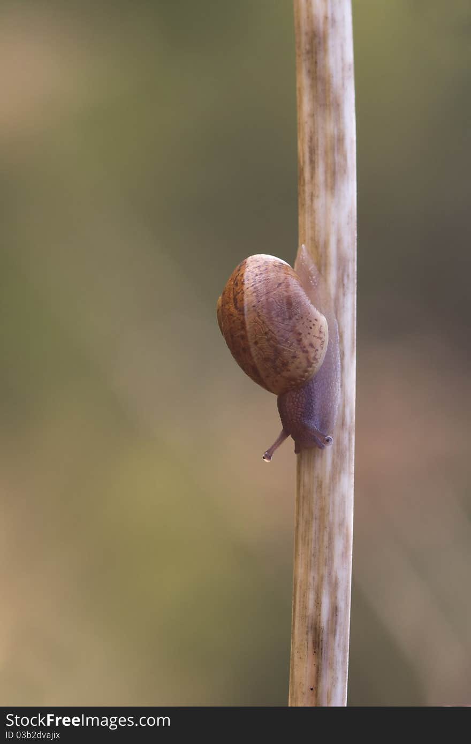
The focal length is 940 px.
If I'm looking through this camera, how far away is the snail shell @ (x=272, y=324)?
4.0 inches
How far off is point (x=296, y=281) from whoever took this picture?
4.1 inches
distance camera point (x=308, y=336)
4.0 inches
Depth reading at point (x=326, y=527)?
4.1 inches
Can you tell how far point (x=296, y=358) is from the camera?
4.0 inches
